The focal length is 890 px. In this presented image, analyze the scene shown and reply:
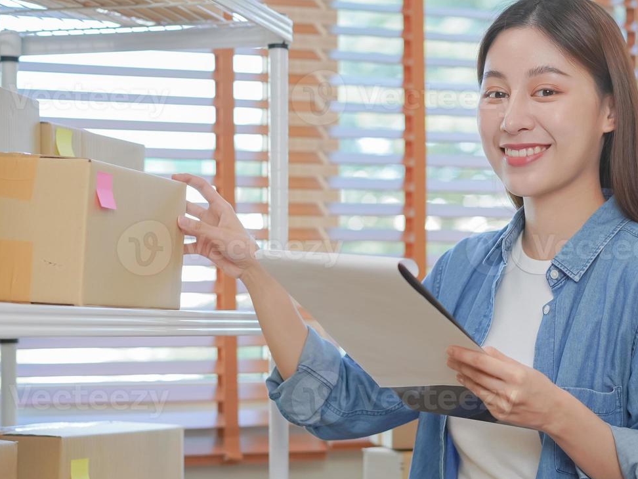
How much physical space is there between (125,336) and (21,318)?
20 centimetres

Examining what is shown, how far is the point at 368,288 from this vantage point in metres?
0.93

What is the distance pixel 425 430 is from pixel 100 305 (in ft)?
1.70

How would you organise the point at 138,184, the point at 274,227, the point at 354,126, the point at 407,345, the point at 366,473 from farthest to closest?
the point at 354,126
the point at 366,473
the point at 274,227
the point at 138,184
the point at 407,345

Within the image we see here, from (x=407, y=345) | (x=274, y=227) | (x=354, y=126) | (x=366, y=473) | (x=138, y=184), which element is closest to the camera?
(x=407, y=345)

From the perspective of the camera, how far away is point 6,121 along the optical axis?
130cm

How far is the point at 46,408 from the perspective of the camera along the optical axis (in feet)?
7.09

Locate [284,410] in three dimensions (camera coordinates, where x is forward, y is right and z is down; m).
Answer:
(1.35, -0.05, 0.26)

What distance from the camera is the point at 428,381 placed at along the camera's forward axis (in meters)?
1.07

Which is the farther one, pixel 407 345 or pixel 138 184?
pixel 138 184

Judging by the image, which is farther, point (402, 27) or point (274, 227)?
point (402, 27)

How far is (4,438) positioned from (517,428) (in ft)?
2.55

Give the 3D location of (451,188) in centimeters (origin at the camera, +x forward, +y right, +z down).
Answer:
(241, 36, -14)

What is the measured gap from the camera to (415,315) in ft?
3.04

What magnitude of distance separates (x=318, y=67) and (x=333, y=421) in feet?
4.09

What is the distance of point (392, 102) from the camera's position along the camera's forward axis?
2.39 metres

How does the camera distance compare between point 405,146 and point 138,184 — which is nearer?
point 138,184

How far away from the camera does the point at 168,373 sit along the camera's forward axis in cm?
218

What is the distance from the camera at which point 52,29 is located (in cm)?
169

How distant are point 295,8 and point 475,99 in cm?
56

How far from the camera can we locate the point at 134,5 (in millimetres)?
1507

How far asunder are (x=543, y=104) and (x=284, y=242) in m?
0.58

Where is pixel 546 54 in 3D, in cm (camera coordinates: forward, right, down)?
(122, 31, -26)
